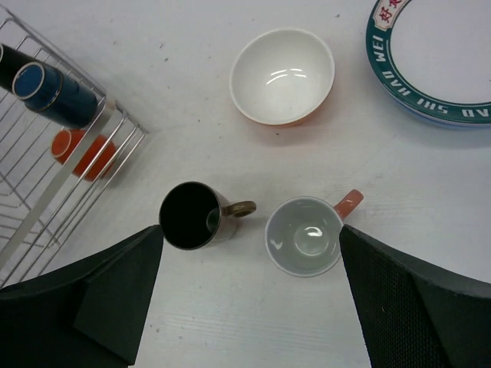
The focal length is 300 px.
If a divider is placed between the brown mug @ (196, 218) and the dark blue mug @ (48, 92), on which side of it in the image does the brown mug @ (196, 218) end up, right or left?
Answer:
Right
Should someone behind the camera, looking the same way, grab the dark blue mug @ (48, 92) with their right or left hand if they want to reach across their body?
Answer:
Right
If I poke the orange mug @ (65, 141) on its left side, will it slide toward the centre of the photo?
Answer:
Yes
